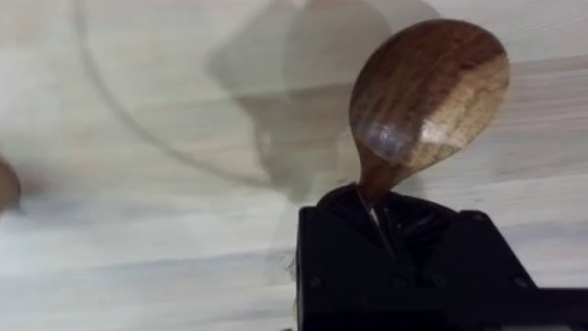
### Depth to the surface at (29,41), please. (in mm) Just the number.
210

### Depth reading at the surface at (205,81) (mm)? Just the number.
223

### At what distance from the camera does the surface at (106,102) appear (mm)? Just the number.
230

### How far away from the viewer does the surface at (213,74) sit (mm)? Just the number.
220

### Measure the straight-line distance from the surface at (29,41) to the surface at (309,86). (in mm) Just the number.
178

